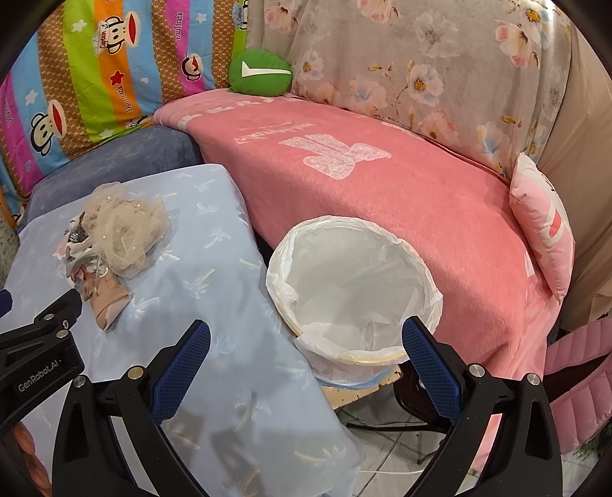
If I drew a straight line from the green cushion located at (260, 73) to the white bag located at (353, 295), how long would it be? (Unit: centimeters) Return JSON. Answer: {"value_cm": 118}
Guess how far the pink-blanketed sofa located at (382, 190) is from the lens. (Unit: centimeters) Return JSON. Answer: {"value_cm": 45}
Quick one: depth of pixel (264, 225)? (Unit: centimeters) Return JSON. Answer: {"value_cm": 59}
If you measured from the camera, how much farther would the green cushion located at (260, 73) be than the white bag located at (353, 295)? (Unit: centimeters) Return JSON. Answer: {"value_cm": 44}
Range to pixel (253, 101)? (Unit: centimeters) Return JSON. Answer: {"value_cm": 87}
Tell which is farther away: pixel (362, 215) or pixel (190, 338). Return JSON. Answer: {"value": "pixel (362, 215)"}
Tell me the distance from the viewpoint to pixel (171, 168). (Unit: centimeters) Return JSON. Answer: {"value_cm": 69}
